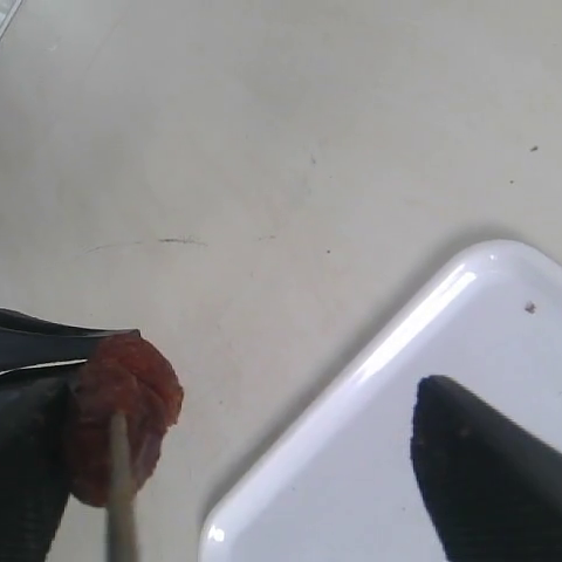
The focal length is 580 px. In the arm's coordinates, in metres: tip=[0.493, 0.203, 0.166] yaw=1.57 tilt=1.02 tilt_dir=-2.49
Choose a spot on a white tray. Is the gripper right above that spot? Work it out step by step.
White tray: at (504, 322)
Spot straight below the gripper: (549, 461)
Offset right in the picture ≈ -0.009 m
Offset up in the picture ≈ 0.062 m
Picture right, in the arm's axes = (cos(yaw), sin(yaw)) = (cos(1.57), sin(1.57)) = (0.001, 1.000)
Picture up, in the arm's axes = (-sin(yaw), cos(yaw)) = (-1.000, 0.001)
Move = offset right * picture right + offset up * picture up = -0.009 * (0.001, 1.000) + 0.062 * (-1.000, 0.001) = (-0.062, -0.009) m
Target = tip + move = (0.493, 0.203) + (-0.062, -0.009) = (0.431, 0.194) m
Length of the move = sqrt((-0.062)^2 + (-0.009)^2) = 0.063 m
Lined up (within 0.02 m)? 0.063 >= 0.02, so no
